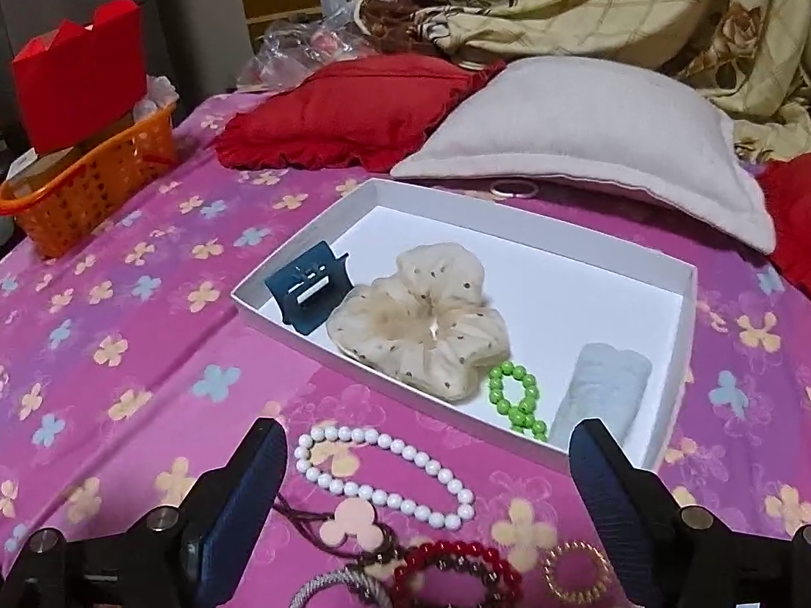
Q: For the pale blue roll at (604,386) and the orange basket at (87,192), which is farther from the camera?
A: The orange basket.
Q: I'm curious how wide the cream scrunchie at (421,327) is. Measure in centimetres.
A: 11.0 cm.
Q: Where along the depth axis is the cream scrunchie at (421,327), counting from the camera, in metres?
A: 0.319 m.
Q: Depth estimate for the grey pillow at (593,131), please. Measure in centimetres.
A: 42.0 cm.
